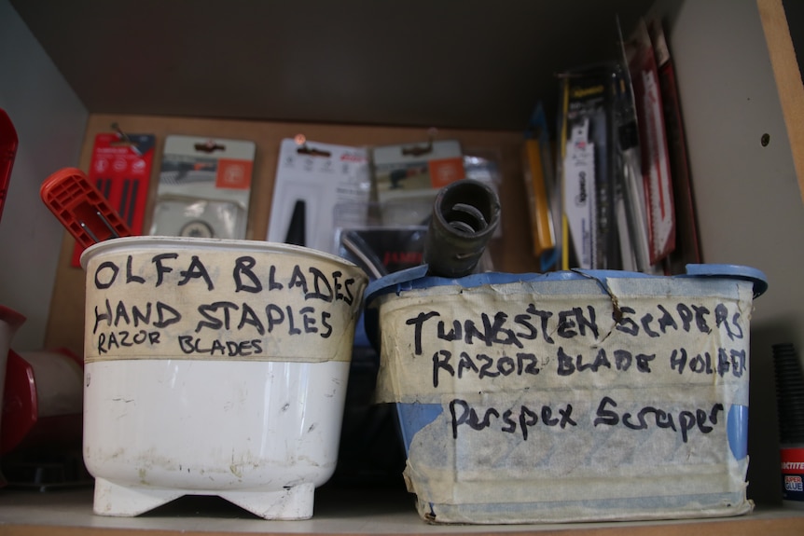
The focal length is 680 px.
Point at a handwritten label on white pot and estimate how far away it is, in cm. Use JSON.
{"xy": [219, 307], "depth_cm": 28.6}
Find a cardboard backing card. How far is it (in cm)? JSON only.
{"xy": [316, 192], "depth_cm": 51.7}
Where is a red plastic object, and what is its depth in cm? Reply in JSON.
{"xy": [81, 208], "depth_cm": 32.5}
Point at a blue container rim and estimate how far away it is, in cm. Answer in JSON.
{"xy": [565, 275], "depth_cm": 28.9}
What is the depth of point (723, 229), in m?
0.351
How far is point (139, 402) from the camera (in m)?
0.279
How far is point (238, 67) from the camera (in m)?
0.468
